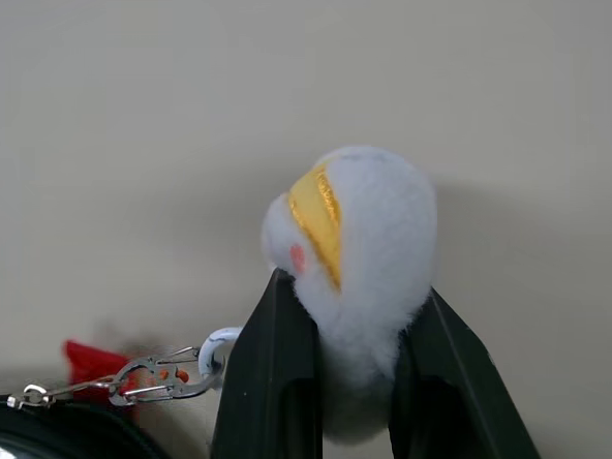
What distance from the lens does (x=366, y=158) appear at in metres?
0.073

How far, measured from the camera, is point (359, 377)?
67 millimetres

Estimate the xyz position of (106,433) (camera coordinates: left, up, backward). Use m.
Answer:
(0.057, -0.058, -0.114)

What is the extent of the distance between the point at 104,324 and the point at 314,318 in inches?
3.57

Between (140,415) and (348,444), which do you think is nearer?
(348,444)

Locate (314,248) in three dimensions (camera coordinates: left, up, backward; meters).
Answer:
(-0.001, -0.003, -0.071)

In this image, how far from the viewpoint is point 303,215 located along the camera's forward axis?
74 mm

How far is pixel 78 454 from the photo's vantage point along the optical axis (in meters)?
0.110

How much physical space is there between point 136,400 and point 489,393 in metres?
0.098

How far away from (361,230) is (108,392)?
0.313ft

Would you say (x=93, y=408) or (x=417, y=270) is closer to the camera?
(x=417, y=270)

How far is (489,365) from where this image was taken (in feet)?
0.206

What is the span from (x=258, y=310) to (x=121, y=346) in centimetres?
7.7

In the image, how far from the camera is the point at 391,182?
0.069m

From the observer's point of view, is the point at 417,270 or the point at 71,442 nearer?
the point at 417,270

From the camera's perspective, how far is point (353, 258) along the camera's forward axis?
6.5 centimetres

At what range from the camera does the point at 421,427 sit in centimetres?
6.2

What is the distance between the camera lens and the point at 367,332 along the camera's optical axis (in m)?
0.065

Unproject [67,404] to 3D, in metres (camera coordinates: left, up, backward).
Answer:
(0.072, -0.053, -0.120)

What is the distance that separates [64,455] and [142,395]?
0.083 feet

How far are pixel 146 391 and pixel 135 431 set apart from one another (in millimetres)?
11
